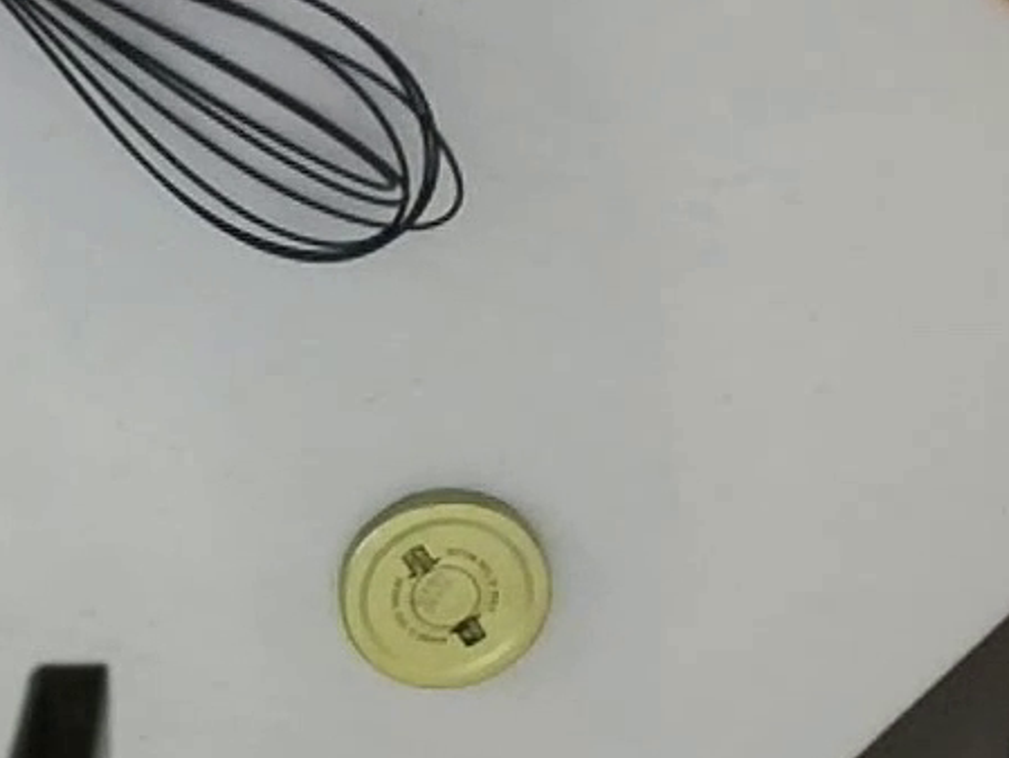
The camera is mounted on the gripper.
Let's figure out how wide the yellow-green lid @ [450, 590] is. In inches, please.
2.6

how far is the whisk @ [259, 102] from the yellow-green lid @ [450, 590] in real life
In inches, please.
6.4

